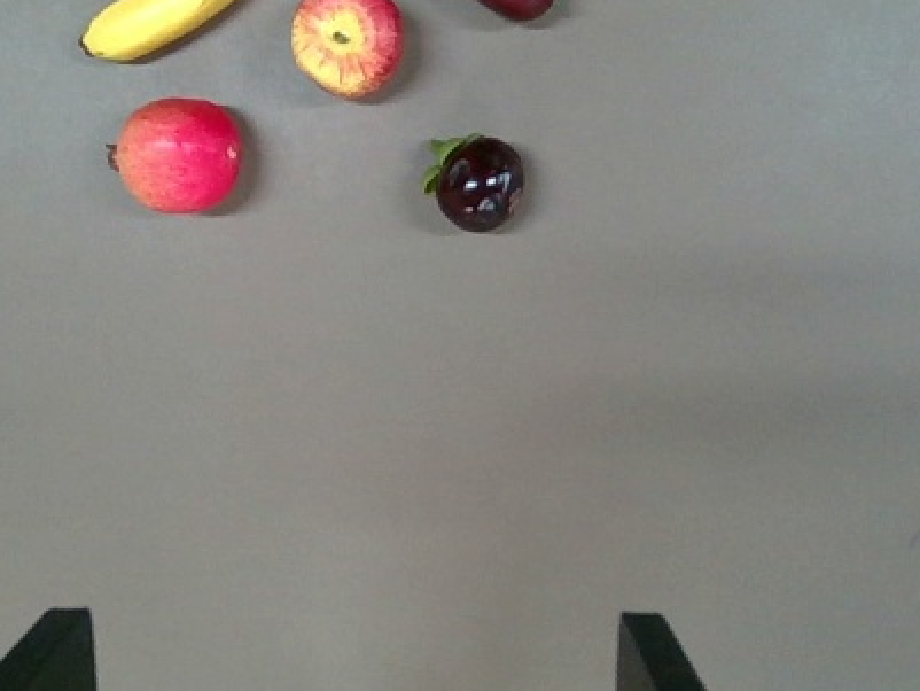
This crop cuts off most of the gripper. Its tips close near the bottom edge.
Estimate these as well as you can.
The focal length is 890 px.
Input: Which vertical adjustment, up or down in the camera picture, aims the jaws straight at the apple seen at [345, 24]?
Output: The gripper should go up.
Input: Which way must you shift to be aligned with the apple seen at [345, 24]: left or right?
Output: Pretty sure it's left.
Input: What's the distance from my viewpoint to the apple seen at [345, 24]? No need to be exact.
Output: Maybe 54 cm.
